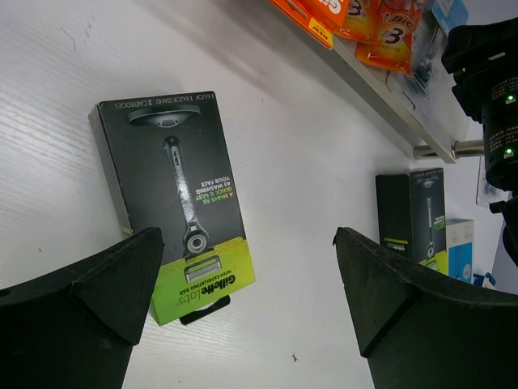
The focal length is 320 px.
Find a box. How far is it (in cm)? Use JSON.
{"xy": [163, 147], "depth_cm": 24.9}
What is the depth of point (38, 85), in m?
0.247
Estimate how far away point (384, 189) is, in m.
0.472
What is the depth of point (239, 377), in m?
0.359
